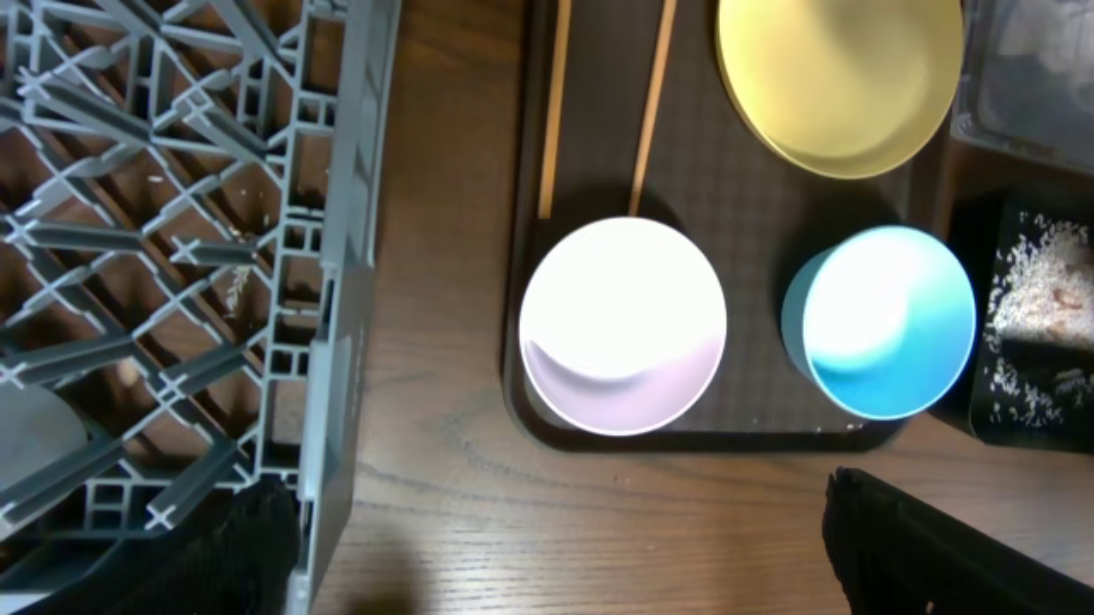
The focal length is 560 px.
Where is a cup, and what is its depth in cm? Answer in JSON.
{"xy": [879, 304], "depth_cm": 38.5}
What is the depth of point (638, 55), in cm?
34.2
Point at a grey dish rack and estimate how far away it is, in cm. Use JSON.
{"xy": [77, 99], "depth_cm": 22.3}
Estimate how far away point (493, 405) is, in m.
0.340
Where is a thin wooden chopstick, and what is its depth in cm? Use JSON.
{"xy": [655, 82], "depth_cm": 34.4}
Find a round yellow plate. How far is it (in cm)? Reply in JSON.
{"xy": [841, 67], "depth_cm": 37.5}
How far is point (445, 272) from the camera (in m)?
0.327
